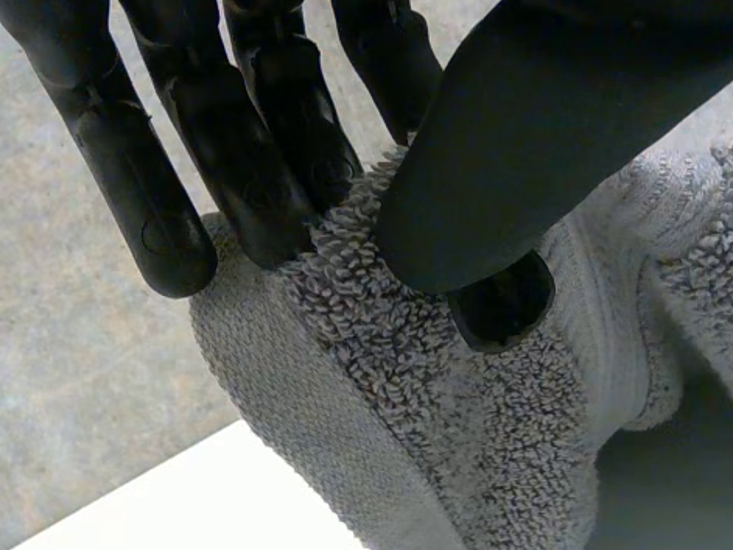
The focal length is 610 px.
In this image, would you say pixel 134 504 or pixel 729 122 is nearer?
pixel 134 504

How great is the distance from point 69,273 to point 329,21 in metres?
0.376

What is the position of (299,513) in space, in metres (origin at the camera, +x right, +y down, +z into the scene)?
(-0.050, 0.179, 0.457)

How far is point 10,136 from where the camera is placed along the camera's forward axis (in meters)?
0.564

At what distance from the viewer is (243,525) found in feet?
1.544

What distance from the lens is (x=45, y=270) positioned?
23.10 inches

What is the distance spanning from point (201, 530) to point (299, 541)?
107 mm

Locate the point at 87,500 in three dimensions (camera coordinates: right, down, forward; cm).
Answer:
(-28.9, 23.4, 62.1)

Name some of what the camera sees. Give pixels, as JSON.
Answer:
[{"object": "grey towel", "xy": [473, 429]}]

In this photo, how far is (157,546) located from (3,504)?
21.7cm

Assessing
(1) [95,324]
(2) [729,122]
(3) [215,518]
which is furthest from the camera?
(2) [729,122]

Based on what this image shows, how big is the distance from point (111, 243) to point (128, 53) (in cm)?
18.7

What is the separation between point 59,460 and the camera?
0.609m

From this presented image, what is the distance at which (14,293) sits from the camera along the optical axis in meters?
0.581

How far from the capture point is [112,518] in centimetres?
57.0

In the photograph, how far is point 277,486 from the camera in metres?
0.502

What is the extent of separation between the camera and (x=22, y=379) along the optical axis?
1.938 feet

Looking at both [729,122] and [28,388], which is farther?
[729,122]
